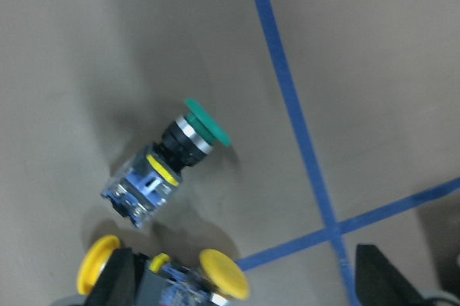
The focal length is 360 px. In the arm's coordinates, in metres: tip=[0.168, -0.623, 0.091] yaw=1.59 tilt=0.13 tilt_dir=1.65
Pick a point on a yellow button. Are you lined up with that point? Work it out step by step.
Yellow button: at (220, 268)
Where the gripper would land: (214, 192)
Gap right in the picture ≈ 0.000 m
Gap up in the picture ≈ -0.042 m
Picture right, in the arm's axes = (cos(yaw), sin(yaw)) = (cos(1.59), sin(1.59)) = (-0.019, 1.000)
Picture up, in the arm's axes = (-sin(yaw), cos(yaw)) = (-1.000, -0.019)
Move = gap right · picture right + gap up · picture up = 0.000 · (-0.019, 1.000) + (-0.042) · (-1.000, -0.019) = (0.042, 0.001) m
New position = tip + move = (0.168, -0.623) + (0.042, 0.001) = (0.210, -0.622) m
Distance to move = √(0.042² + 0.001²) = 0.042 m
Lined up (within 0.02 m)? 0.042 ≥ 0.02, so no
